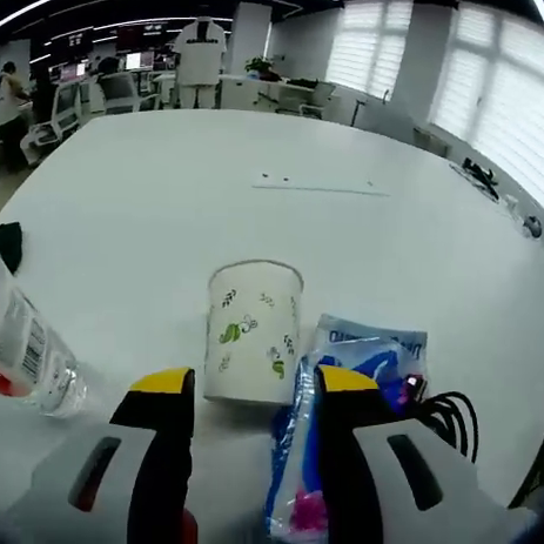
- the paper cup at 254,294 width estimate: 52 mm
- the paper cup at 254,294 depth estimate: 141 mm
